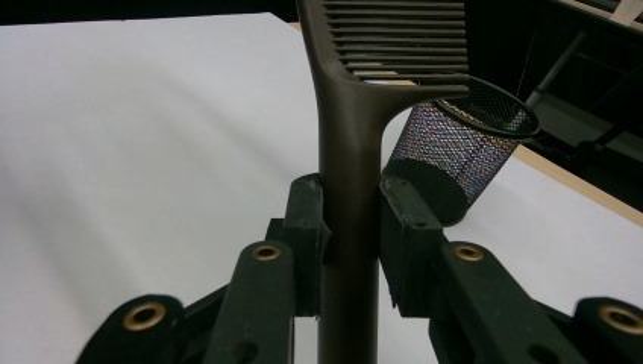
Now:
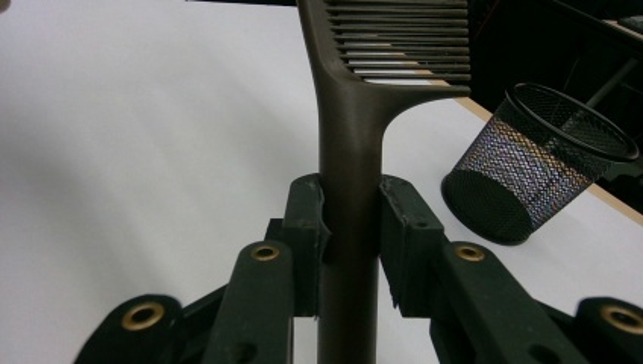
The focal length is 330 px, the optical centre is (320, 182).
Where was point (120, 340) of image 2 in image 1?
on the gripper
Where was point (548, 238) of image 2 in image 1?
[487, 214]
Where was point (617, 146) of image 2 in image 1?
[529, 123]
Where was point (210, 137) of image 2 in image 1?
[152, 155]
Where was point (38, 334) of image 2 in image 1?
out of view
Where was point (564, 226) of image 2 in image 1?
[505, 201]
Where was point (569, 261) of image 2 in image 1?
[506, 233]
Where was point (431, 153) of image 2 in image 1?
hidden
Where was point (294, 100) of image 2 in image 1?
[239, 109]
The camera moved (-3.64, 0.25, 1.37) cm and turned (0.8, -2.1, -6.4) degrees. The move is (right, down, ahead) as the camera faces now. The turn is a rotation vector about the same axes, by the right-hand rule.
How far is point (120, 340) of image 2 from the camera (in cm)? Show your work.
Same point in image 1: it moves with the camera, so can't triangulate
Estimated depth: about 5.2 cm
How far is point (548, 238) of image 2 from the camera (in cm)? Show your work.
Same point in image 1: (487, 214)
Lens distortion: small
Without the rotation = (487, 214) rotated by (-0.8, 2.1, 6.4) degrees = (498, 239)
Shift in x = 498 - 548 = -50 px
Pixels from centre = 498 - 320 = 178 px
Depth = (focal length * move right - pixels from centre * move ahead) / shift = (330 * (-3.64) - 178 * 1.37) / (-50) = (-1201.2 - 243.86) / (-50) = -1445.06 / (-50) = 28.9 cm
